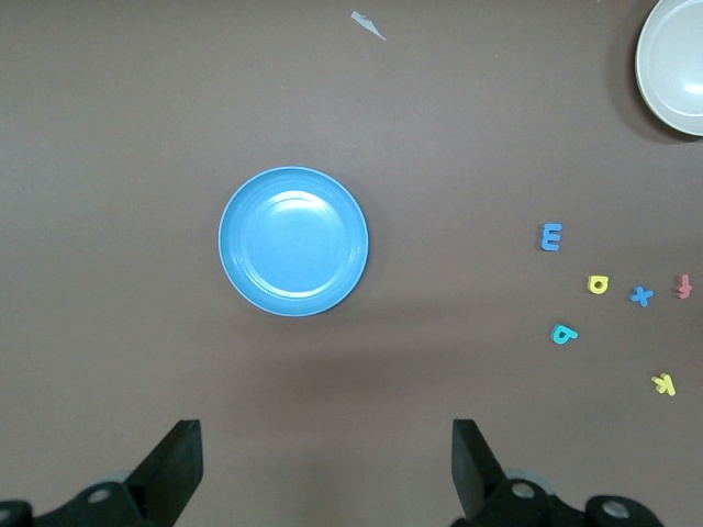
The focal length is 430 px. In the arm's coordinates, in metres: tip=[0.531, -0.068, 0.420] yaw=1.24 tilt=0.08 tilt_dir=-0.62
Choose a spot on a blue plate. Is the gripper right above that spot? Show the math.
Blue plate: at (293, 235)
Where the gripper would land: (354, 264)
Offset right in the picture ≈ -0.081 m
Offset up in the picture ≈ 0.040 m
Picture right, in the arm's axes = (cos(yaw), sin(yaw)) = (cos(1.24), sin(1.24)) = (0.325, 0.946)
Picture up, in the arm's axes = (-sin(yaw), cos(yaw)) = (-0.946, 0.325)
Move = offset right * picture right + offset up * picture up = -0.081 * (0.325, 0.946) + 0.040 * (-0.946, 0.325) = (-0.064, -0.064) m
New position = tip + move = (0.531, -0.068) + (-0.064, -0.064) = (0.467, -0.132) m
Length of the move = sqrt((-0.064)^2 + (-0.064)^2) = 0.091 m
Lined up (within 0.02 m)? 0.091 >= 0.02, so no
